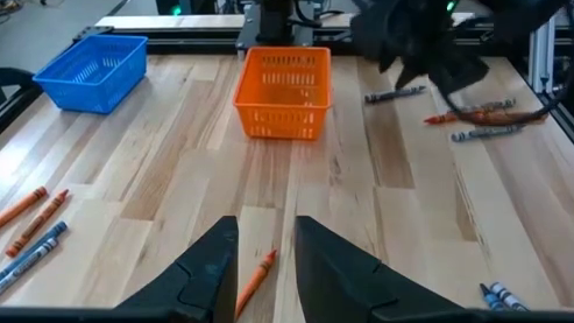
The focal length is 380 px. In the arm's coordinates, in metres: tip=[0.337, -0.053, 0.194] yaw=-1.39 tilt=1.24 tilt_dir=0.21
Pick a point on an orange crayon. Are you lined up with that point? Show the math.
Orange crayon: pixel (4, 218)
Spot straight below the gripper: below the image
Gap right in the image ~ -0.273 m
Gap up in the image ~ 0.203 m
Image right, in the arm's axes = (cos(yaw), sin(yaw)) = (cos(-1.39), sin(-1.39)) = (0.180, -0.984)
Image up, in the arm's axes = (-sin(yaw), cos(yaw)) = (0.984, 0.180)
Move = gap right * image right + gap up * image up = -0.273 * (0.180, -0.984) + 0.203 * (0.984, 0.180) = (0.151, 0.305) m
New position = tip + move = (0.337, -0.053) + (0.151, 0.305) = (0.488, 0.252) m
Distance to move = sqrt(0.151**2 + 0.305**2) = 0.340 m
Lined up (within 0.02 m)? 0.340 >= 0.02, so no
